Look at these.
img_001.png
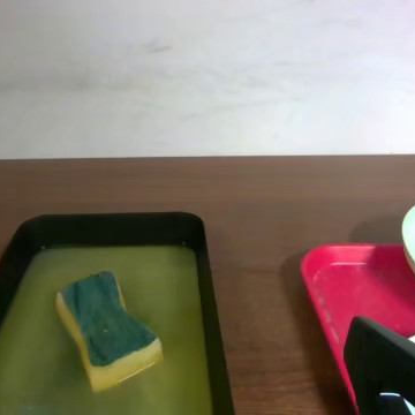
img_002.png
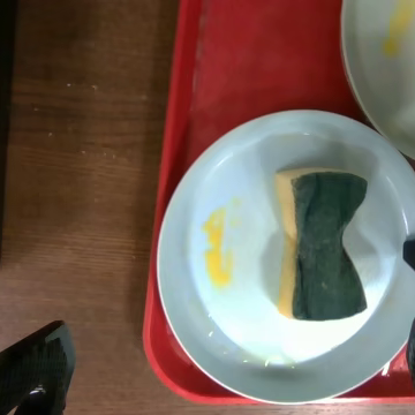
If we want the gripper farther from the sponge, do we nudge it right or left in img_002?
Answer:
Left
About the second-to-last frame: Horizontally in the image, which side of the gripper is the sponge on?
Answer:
Left
